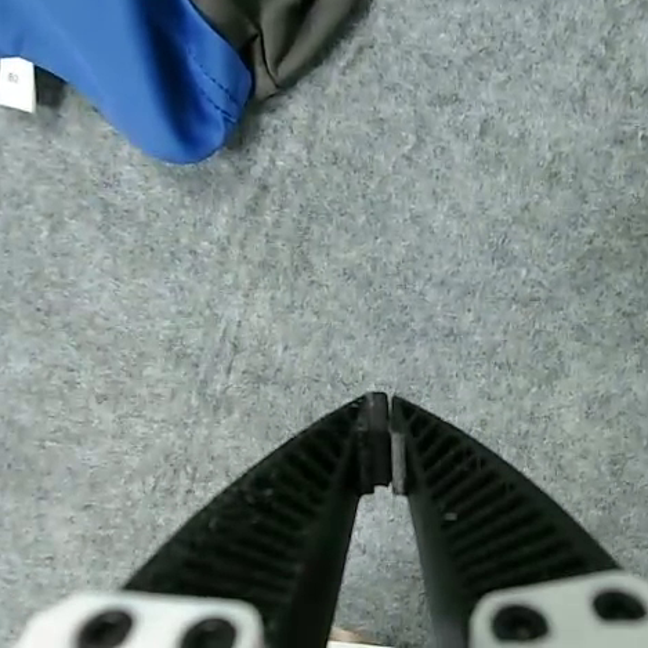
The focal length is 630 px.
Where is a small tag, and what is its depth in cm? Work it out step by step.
Position in the image: (17, 84)
Edge pixels: (16, 58), (16, 108)
Size in the image = 108 - 58 = 50 px
Physical size ≈ 1.7 cm
Depth = focal length × physical size / size in the image = 630 × 1.7 / 50 = 21.4 cm
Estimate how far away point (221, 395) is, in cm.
24.5
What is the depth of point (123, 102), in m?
0.20
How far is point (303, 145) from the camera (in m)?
0.23
